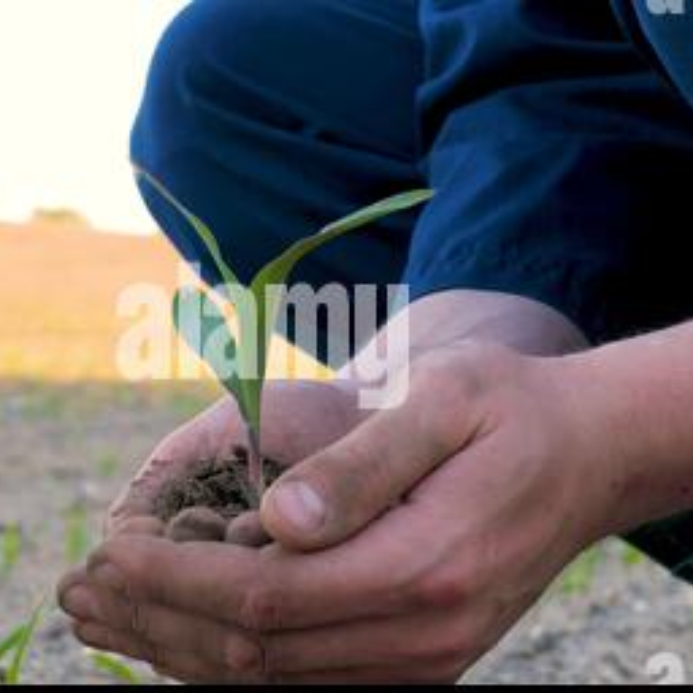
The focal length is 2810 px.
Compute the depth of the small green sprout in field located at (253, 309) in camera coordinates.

901 millimeters

